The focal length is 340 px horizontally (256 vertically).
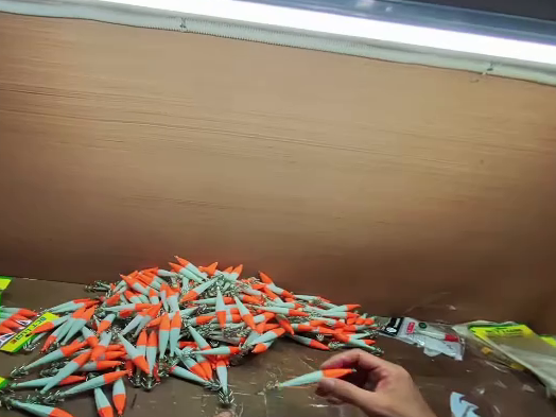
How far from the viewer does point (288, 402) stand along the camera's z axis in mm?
415

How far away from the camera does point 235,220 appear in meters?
0.607

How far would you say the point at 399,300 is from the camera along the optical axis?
2.270 feet

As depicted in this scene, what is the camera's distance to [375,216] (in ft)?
2.028

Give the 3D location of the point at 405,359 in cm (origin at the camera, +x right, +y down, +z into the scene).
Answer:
(22.0, 35.2, 58.3)

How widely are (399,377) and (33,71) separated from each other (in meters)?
0.722

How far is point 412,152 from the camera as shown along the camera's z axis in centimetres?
57.9

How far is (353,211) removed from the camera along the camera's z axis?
61.4 cm

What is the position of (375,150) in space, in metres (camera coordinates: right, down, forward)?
(0.143, -0.112, 0.570)

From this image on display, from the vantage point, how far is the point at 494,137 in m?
0.578

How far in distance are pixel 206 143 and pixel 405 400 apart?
1.660ft

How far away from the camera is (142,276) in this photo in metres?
0.565

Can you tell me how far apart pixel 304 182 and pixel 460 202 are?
0.261 m

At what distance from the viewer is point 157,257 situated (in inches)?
24.82

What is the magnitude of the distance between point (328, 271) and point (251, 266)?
14.9cm

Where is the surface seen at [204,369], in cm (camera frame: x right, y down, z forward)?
(-10.2, 30.4, 42.6)
